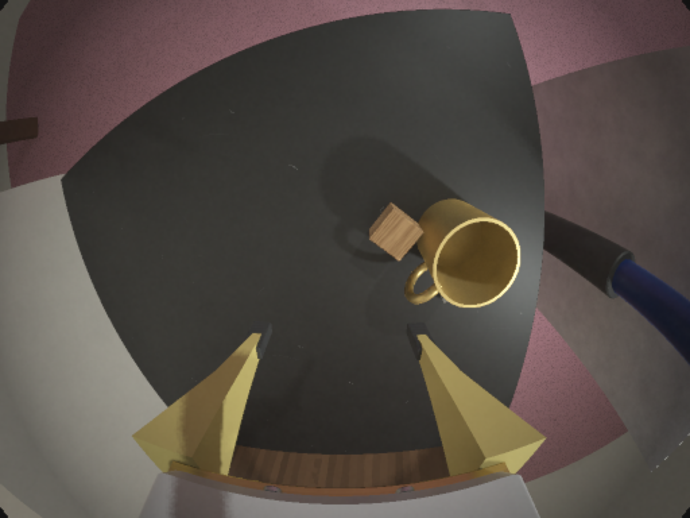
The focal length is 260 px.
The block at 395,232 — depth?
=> around 10.5 in
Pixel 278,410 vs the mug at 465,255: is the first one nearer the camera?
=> no
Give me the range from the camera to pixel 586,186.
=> around 18.5 in
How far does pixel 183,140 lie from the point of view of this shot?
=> around 11.2 in
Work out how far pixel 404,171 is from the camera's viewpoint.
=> around 11.0 in
